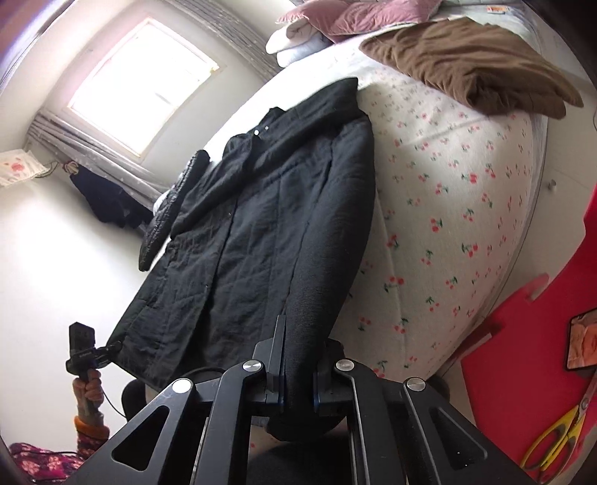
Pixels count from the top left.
Is the spot at pixel (266, 215) located more distant from the camera compared to the spot at pixel (143, 317)? (Y/N)
=> N
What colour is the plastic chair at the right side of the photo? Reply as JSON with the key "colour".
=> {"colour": "red"}
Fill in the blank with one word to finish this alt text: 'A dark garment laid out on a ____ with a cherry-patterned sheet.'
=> Bed
What's the distance to the coat seen at (261, 231) from the camera position? (Unit: mm) Leave out the unit.
=> 328
what is distance of the spot at pixel (375, 102) to the camera
(Unit: mm) Leave out the unit.
=> 337
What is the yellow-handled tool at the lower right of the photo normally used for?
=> It is normally used for cutting things such as paper or fabric.
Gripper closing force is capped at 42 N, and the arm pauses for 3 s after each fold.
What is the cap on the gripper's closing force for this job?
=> The gripper's closing force is capped at 42 N.
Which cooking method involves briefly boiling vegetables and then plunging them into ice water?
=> Blanching
